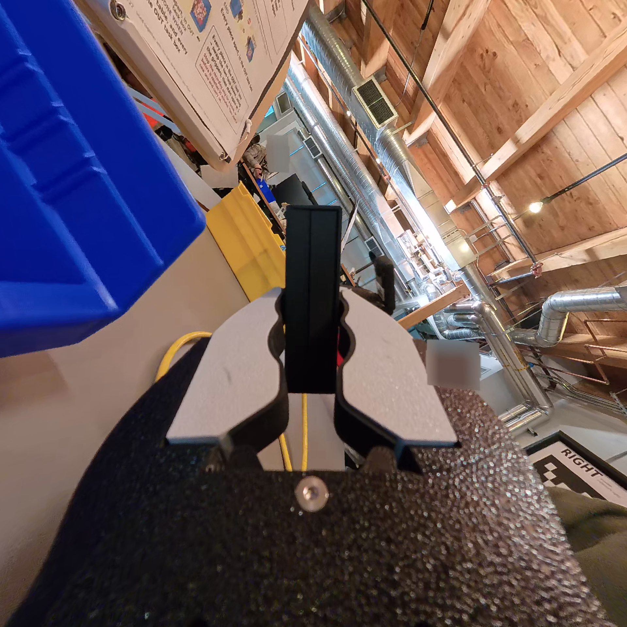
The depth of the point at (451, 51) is 2.7m.
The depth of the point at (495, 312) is 3.4m.
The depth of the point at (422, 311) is 4.1m.
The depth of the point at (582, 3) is 1.9m.
